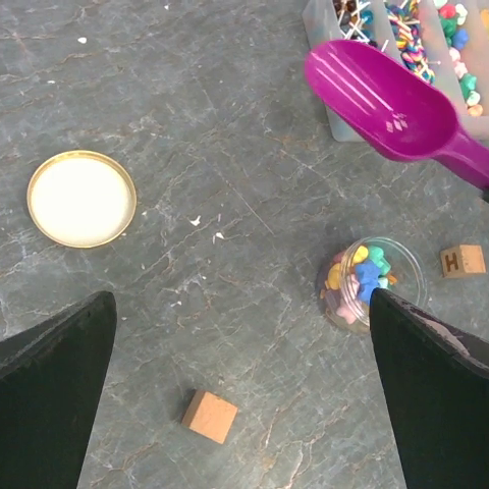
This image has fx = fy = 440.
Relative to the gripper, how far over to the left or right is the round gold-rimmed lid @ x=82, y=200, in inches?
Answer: Left 5.3 in
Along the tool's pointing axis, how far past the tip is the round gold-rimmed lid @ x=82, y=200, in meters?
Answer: Around 0.185 m
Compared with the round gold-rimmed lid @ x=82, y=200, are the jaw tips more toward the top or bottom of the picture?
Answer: Bottom
